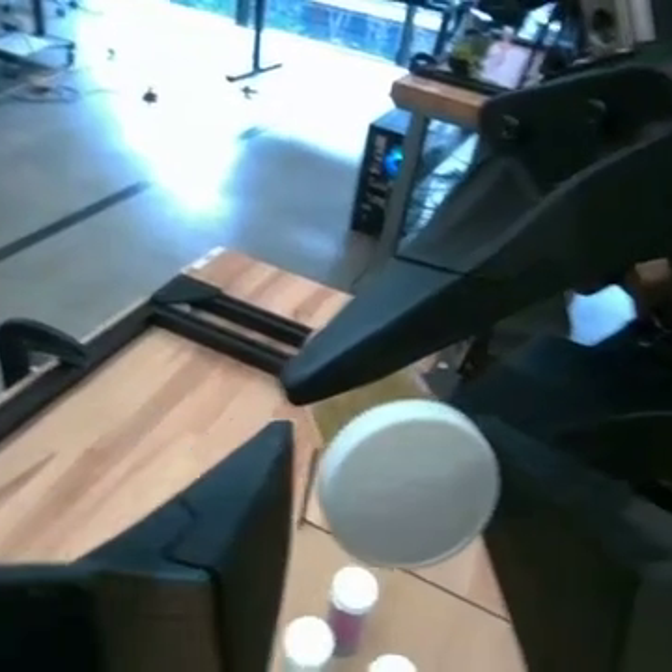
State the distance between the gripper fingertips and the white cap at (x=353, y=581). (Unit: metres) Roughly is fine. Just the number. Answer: 0.27
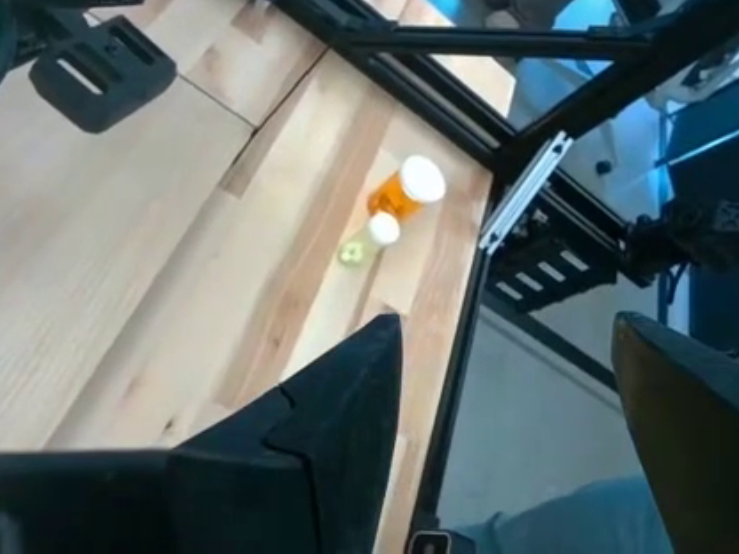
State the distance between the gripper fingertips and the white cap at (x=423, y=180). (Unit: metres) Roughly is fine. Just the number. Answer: 0.41
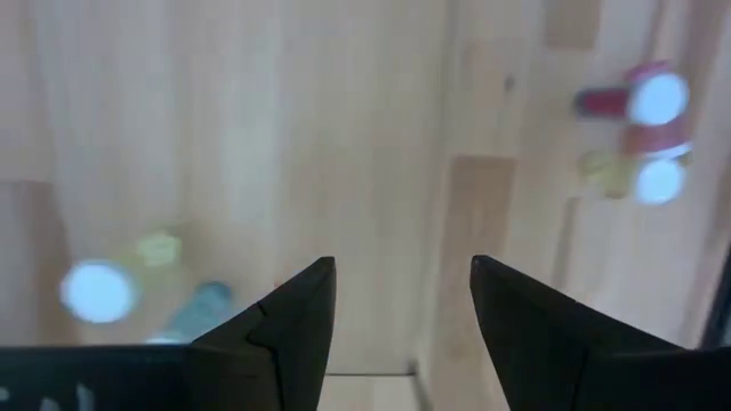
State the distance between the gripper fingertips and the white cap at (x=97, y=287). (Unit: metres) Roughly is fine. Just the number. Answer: 0.13
